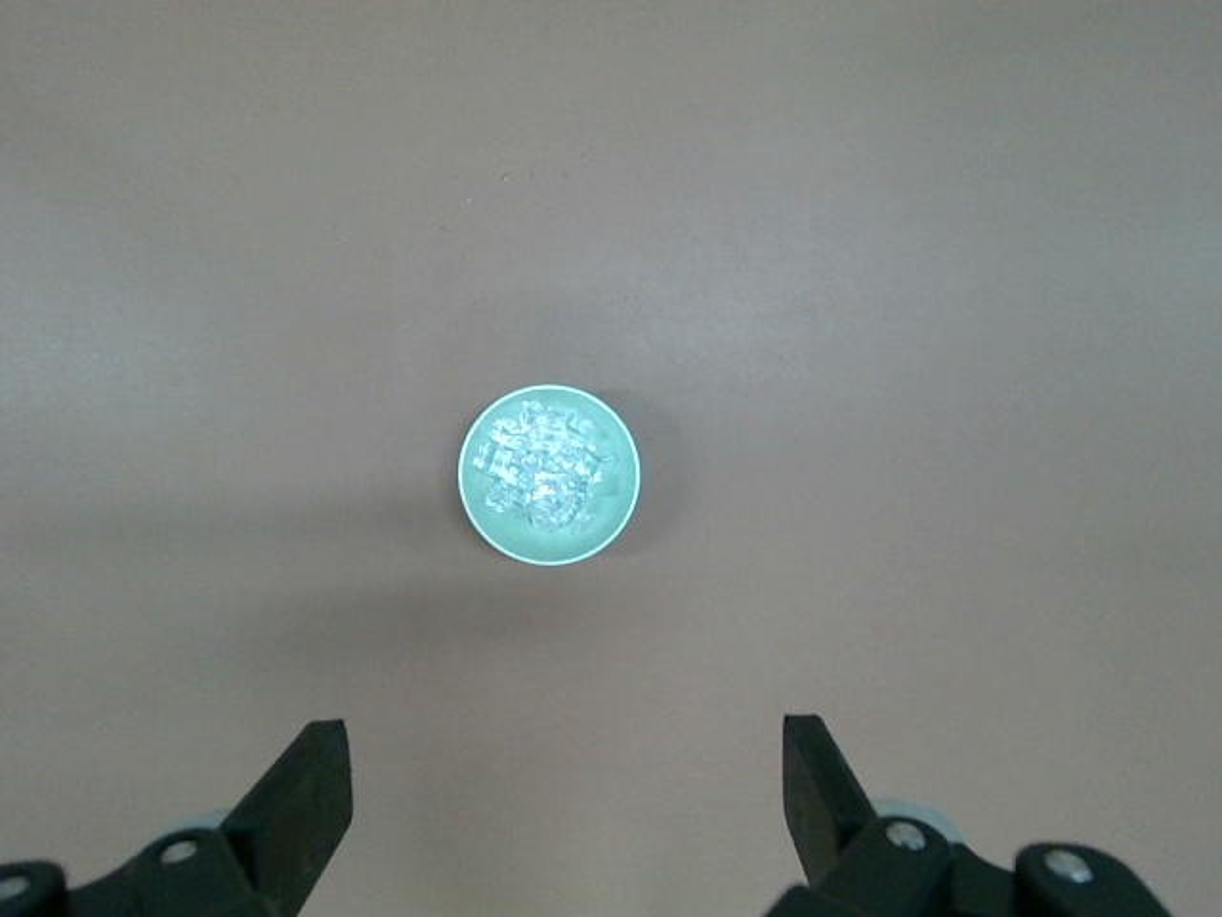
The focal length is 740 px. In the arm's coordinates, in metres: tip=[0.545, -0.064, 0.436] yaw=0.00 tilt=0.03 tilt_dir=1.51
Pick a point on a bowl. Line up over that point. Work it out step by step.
Bowl: at (608, 505)
Where the gripper would land: (595, 494)
Error right in the picture ≈ 0.009 m
Error up in the picture ≈ -0.009 m
Picture right, in the arm's axes = (cos(yaw), sin(yaw)) = (cos(0.00), sin(0.00)) = (1.000, 0.000)
Picture up, in the arm's axes = (-sin(yaw), cos(yaw)) = (0.000, 1.000)
Move = error right × picture right + error up × picture up = 0.009 × (1.000, 0.000) + (-0.009) × (0.000, 1.000) = (0.009, -0.009) m
Goal = tip + move = (0.545, -0.064) + (0.009, -0.009) = (0.554, -0.073) m
Distance to move = √(0.009² + (-0.009)²) = 0.013 m
Lined up before moving (within 0.02 m)? 0.013 < 0.02, so yes
